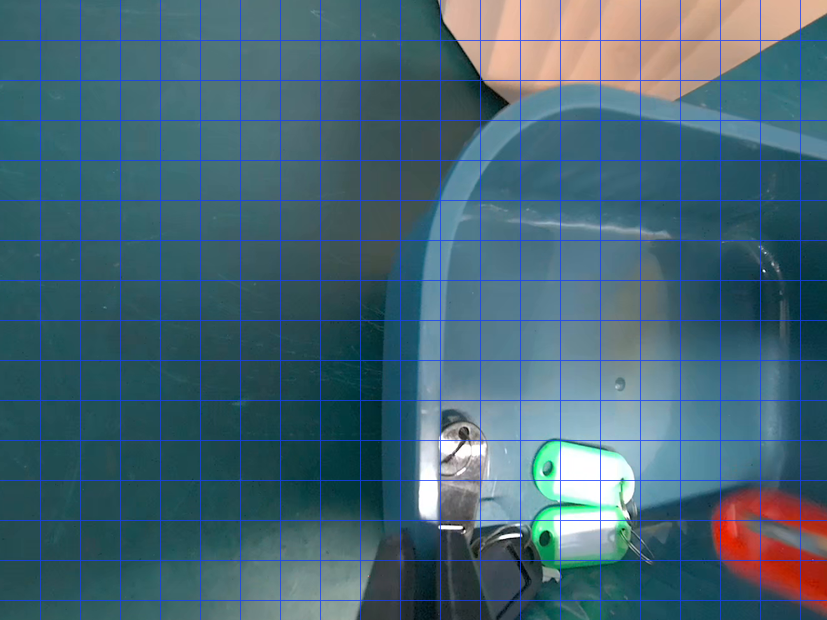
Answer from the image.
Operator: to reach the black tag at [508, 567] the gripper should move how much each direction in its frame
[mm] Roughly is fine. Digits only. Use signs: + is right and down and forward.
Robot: (31, 71, 36)
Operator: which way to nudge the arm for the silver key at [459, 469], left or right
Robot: right
